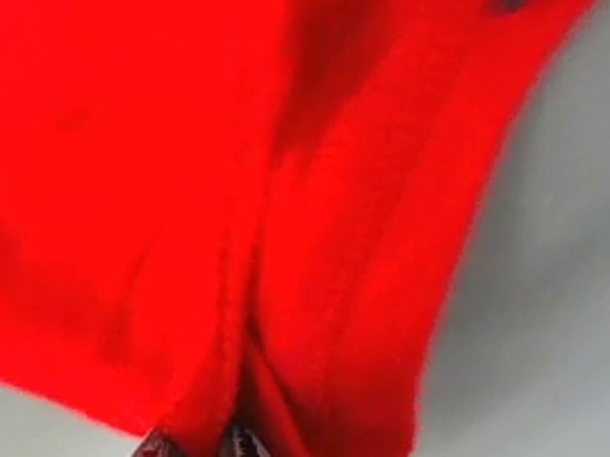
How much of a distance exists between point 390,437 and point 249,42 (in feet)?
0.224

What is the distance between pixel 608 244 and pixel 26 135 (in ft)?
0.286

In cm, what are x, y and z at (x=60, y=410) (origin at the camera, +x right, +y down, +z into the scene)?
(-4.3, 3.2, 15.3)

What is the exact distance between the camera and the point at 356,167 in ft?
0.435

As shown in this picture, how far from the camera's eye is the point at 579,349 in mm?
137

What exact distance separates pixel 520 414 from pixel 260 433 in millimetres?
42

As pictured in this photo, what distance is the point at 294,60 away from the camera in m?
0.128

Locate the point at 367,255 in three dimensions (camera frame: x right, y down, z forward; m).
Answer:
(0.009, 0.004, 0.137)

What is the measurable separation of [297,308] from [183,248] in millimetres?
20

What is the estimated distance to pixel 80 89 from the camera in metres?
0.133

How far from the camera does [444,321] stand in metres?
0.139

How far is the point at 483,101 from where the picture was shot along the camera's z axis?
130 millimetres

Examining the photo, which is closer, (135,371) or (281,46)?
(281,46)

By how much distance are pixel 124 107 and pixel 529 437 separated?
83 mm

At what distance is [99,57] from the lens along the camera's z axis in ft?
0.427

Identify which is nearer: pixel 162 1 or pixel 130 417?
pixel 162 1

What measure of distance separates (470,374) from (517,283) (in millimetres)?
18

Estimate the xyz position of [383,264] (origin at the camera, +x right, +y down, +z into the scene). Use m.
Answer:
(0.012, 0.006, 0.137)

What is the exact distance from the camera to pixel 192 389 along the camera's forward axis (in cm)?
14.2

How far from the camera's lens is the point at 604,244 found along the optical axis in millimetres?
129
